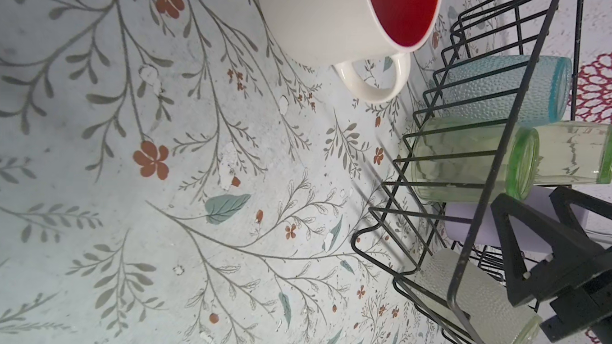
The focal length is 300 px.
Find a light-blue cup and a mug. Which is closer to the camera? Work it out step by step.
Light-blue cup: at (544, 104), depth ≈ 26.9 cm
Mug: at (349, 3), depth ≈ 14.5 cm
Comparison: 14.5 < 26.9
Answer: mug
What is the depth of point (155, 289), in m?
0.175
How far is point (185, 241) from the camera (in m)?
0.182
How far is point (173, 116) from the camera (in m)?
0.165
